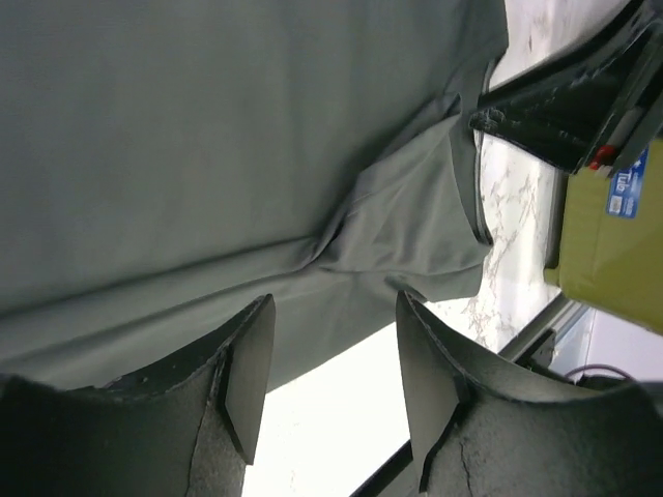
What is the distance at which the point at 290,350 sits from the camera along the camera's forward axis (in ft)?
0.91

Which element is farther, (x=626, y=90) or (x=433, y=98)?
(x=433, y=98)

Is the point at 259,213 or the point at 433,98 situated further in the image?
the point at 433,98

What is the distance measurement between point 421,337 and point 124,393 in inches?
2.65

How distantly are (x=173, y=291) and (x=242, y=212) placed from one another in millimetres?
56

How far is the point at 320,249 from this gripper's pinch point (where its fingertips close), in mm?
111

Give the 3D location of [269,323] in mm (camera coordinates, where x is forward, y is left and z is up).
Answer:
(133, 22, -24)

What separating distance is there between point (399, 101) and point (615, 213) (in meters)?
0.31

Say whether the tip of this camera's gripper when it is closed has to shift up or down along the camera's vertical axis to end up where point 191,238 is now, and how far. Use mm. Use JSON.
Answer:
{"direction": "up", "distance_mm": 25}

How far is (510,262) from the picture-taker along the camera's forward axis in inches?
18.62

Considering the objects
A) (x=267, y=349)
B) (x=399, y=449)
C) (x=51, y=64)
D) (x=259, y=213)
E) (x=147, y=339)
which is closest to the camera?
(x=267, y=349)

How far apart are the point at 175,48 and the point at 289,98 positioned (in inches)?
2.56

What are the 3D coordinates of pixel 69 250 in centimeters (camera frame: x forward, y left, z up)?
(17.6, 11.7, 0.0)

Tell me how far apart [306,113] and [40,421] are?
22.2 cm

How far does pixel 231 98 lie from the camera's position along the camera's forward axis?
0.674ft

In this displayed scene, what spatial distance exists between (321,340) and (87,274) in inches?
6.33

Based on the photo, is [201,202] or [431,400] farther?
[201,202]

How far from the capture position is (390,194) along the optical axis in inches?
11.31

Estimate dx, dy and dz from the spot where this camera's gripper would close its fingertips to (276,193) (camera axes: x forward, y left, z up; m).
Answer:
(0.089, 0.034, 0.052)

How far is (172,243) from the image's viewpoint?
20.5 centimetres

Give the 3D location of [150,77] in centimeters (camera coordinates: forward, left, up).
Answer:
(17.9, 8.3, 7.7)

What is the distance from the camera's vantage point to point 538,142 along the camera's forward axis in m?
0.27

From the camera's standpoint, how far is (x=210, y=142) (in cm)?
20.5

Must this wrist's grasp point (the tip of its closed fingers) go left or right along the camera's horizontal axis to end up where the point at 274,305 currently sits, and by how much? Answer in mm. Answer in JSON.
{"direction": "left", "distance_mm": 22}

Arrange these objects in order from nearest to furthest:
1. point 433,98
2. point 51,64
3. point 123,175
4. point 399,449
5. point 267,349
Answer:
point 267,349, point 51,64, point 123,175, point 433,98, point 399,449

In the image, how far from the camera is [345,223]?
26.2cm

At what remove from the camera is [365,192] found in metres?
0.26
